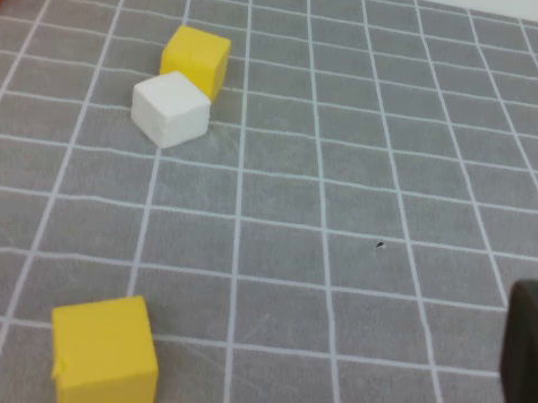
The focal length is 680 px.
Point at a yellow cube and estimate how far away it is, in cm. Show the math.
Position in the image: (103, 352)
Edges: (53, 349), (154, 349)
Span in pixels = 154 − 53 = 101 px
Physical span ≈ 3.7 cm
Distance = focal length × physical span / span in pixels = 680 × 3.7 / 101 = 24.9 cm
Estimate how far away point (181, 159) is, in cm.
40.4
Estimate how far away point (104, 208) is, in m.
0.363
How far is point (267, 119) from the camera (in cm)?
45.2
